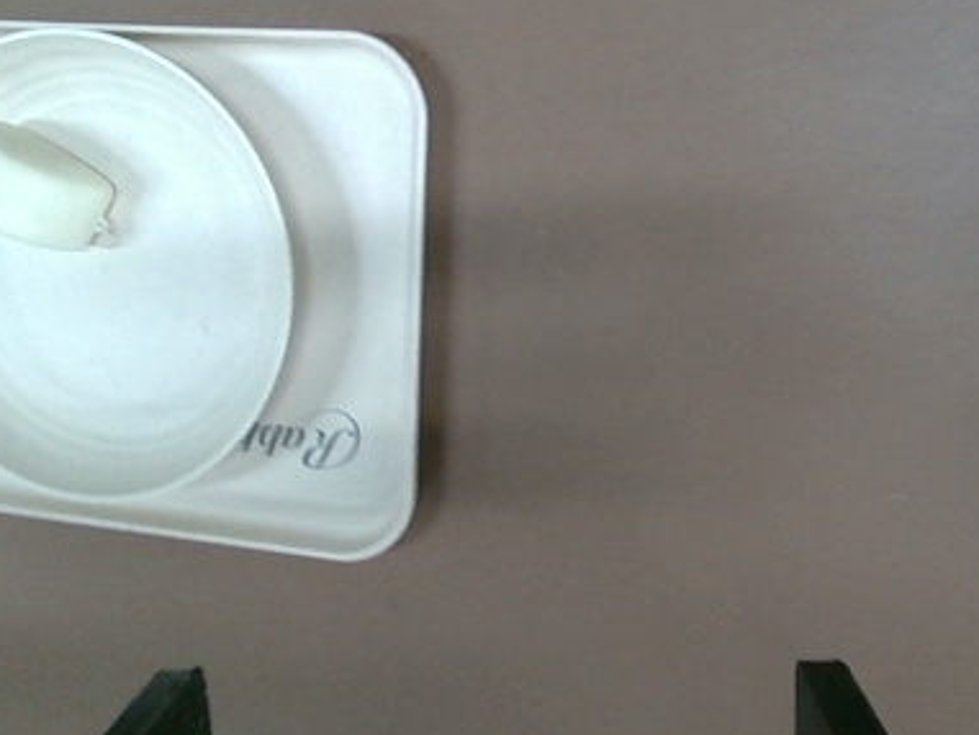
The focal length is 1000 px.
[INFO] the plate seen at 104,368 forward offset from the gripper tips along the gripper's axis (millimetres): 277
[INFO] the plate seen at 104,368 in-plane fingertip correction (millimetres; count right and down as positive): -192, -6
